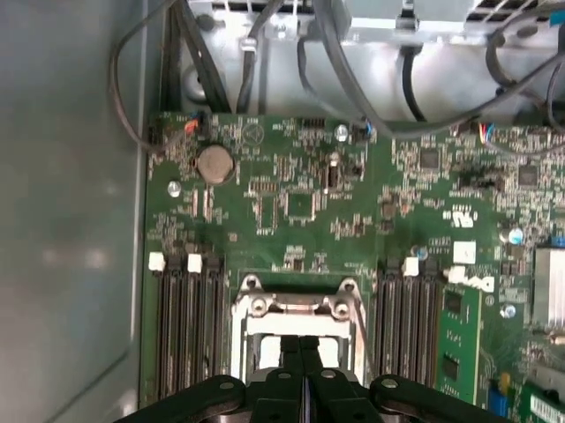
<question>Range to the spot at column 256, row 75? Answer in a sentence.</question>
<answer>Seen from the camera, the spot at column 256, row 75 lies at a depth of 21.6 cm.</answer>
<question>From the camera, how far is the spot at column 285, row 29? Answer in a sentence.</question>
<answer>The z-distance from the camera to the spot at column 285, row 29 is 21.2 cm.</answer>
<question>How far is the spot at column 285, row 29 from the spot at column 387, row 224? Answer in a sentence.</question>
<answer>The direct distance between the spot at column 285, row 29 and the spot at column 387, row 224 works out to 13.2 cm.</answer>
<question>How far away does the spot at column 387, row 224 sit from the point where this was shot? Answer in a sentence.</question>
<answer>Measured from the camera, the spot at column 387, row 224 is 20.0 cm away.</answer>
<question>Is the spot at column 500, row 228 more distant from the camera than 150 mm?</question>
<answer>Yes.</answer>
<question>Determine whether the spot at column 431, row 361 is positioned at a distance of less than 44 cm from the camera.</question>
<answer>Yes.</answer>
